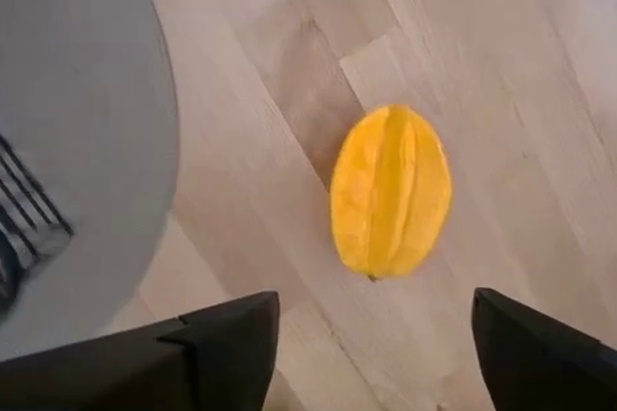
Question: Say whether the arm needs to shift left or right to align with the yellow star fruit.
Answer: right

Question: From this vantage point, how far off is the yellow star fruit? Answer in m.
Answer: 0.235 m

